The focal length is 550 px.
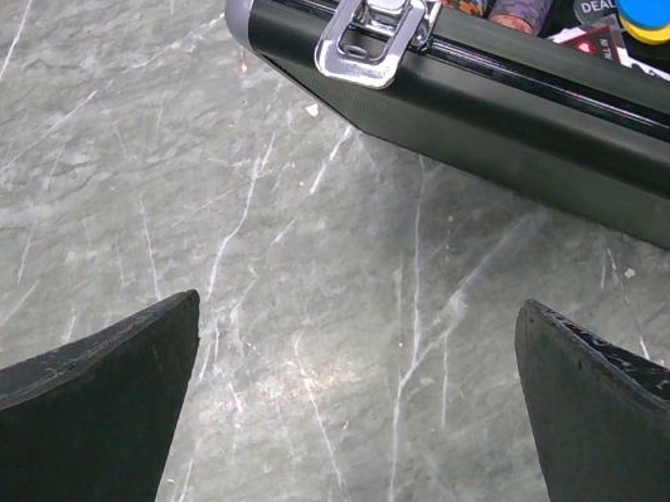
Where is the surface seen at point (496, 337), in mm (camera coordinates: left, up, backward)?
(-108, -58, -356)

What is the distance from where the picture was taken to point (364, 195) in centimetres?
39.4

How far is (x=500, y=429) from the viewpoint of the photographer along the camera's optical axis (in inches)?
13.35

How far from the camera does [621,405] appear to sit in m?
0.081

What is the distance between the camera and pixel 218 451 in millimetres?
356

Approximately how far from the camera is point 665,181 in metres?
0.152

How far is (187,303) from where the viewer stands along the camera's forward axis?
146 mm

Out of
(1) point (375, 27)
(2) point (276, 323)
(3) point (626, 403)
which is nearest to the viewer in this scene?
(3) point (626, 403)

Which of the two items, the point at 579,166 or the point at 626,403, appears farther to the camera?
the point at 579,166

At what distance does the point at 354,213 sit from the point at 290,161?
2.52 inches

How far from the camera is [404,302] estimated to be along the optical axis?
1.211 ft

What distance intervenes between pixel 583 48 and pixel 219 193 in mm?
286

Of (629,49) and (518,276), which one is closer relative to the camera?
(518,276)

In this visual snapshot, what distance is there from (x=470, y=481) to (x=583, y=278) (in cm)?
15.3

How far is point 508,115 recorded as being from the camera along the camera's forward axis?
161 millimetres

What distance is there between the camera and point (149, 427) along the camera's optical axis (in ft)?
0.400

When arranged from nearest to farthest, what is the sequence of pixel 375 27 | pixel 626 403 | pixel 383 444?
pixel 626 403 < pixel 375 27 < pixel 383 444

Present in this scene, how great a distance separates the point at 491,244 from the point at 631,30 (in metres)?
0.199

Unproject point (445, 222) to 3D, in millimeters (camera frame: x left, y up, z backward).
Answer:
(-79, 21, -382)

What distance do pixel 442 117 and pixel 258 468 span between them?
26.6 cm

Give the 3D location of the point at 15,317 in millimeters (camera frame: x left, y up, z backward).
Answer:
(222, -47, -397)

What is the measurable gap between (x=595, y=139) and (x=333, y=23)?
0.275 ft

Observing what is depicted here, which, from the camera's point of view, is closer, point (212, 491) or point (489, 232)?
point (212, 491)
